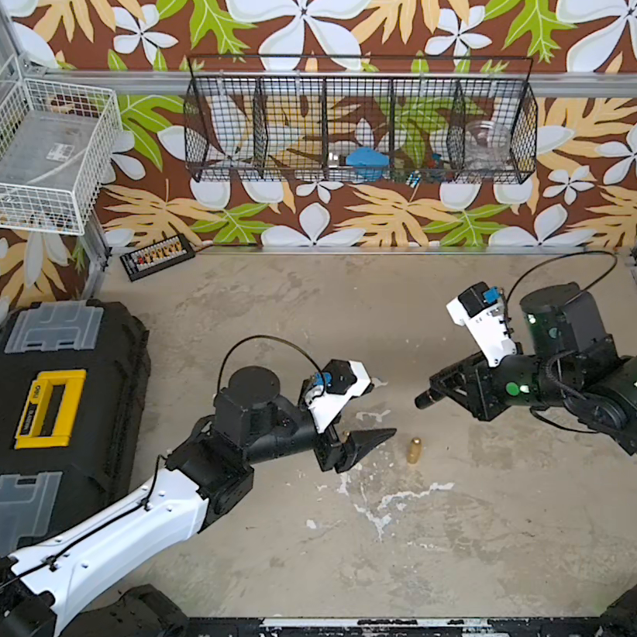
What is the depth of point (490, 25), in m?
0.89
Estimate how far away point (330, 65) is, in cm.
94.0
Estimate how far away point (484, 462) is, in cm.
93.3
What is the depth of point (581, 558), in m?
0.84
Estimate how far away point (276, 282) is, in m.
1.18
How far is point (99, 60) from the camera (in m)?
0.94
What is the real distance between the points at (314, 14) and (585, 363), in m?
0.67
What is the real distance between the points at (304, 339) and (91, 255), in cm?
53.0
